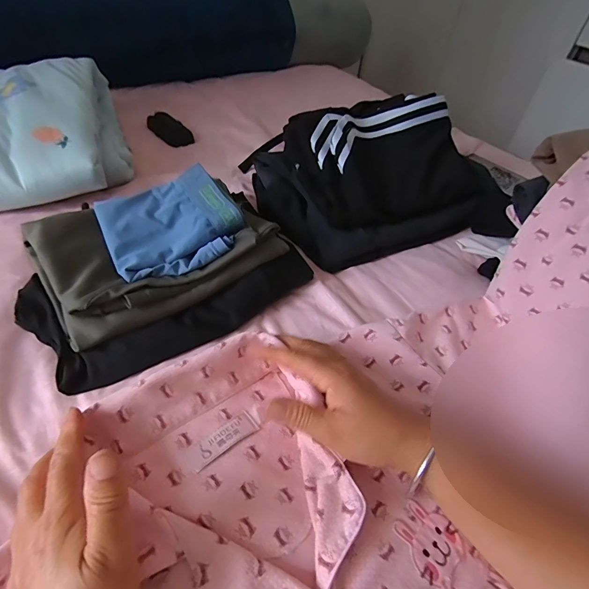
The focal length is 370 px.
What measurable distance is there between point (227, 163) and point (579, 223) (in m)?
0.518

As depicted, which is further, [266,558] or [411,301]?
[411,301]

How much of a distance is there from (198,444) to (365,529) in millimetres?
141

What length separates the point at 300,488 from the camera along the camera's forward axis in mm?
283

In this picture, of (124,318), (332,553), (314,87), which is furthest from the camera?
(314,87)

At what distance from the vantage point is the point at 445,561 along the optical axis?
10.54 inches

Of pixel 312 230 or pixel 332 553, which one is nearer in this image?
pixel 332 553

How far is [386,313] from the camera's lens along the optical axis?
423 mm

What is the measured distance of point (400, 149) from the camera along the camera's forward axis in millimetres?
507

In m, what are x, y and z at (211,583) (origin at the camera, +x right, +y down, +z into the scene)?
(-0.052, 0.181, 0.231)

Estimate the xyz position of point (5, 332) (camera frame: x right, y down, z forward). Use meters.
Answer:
(-0.268, 0.035, 0.342)

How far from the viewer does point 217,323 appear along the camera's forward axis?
379 millimetres

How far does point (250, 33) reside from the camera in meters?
0.953

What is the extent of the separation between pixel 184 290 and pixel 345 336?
0.565ft

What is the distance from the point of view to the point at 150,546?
0.769 feet

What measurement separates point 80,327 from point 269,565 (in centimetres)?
25.2

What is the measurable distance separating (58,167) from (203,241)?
0.243 m

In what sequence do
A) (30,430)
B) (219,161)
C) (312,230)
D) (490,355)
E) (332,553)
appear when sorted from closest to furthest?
(332,553)
(30,430)
(490,355)
(312,230)
(219,161)

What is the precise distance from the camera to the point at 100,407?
28.0cm

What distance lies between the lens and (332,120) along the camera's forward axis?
52.0cm

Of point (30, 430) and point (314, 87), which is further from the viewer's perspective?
point (314, 87)

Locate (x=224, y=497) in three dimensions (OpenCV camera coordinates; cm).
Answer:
(-5.1, 14.7, 26.7)

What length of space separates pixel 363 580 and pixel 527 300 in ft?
1.006
